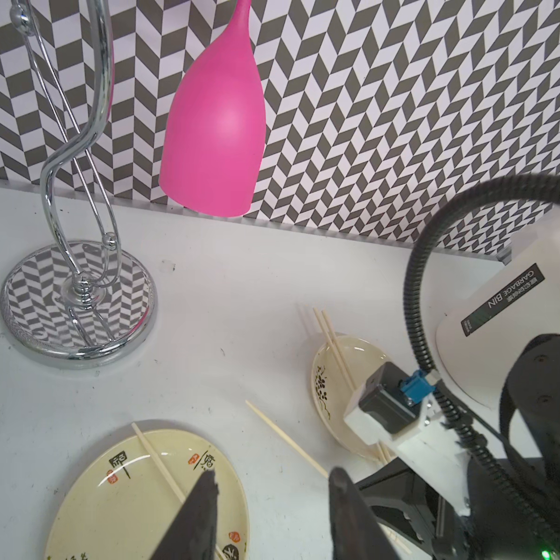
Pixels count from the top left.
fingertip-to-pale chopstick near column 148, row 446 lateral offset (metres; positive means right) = -0.102
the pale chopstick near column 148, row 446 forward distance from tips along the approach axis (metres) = 0.140
